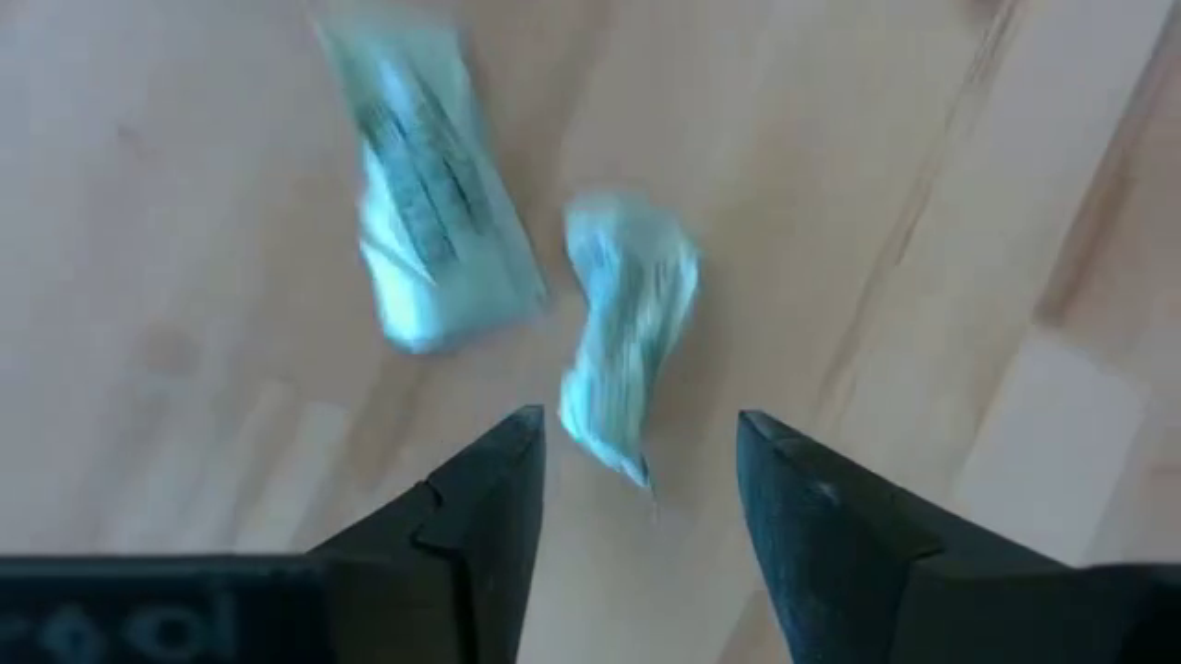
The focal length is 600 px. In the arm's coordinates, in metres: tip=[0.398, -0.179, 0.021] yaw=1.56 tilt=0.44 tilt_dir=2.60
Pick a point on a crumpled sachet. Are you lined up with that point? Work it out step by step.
Crumpled sachet: pixel (628, 332)
Where the gripper would land: (633, 436)
Gap right in the picture: about -0.001 m
Gap up in the picture: about 0.020 m
Picture right, in the arm's axes = (cos(yaw), sin(yaw)) = (cos(1.56), sin(1.56)) = (0.011, 1.000)
Picture up, in the arm's axes = (-sin(yaw), cos(yaw)) = (-1.000, 0.011)
Move = gap right * picture right + gap up * picture up = -0.001 * (0.011, 1.000) + 0.020 * (-1.000, 0.011) = (-0.020, -0.001) m
Goal = tip + move = (0.398, -0.179) + (-0.020, -0.001) = (0.378, -0.180) m
Length of the move = sqrt((-0.020)^2 + (-0.001)^2) = 0.02002 m
Lined up (within 0.02 m)? 0.02002 >= 0.02, so no
